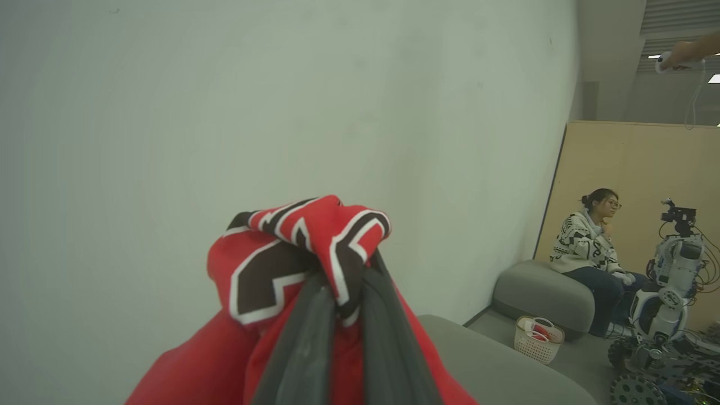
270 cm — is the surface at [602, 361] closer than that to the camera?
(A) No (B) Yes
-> (B)
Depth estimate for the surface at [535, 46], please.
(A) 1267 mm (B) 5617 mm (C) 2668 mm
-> (A)
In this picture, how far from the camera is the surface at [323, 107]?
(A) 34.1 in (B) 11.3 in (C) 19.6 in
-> (C)
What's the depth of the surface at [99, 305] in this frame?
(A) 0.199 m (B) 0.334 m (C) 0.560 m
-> (B)
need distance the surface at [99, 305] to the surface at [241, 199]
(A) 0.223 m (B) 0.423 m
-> (A)
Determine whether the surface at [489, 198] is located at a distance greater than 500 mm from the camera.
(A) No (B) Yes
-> (B)
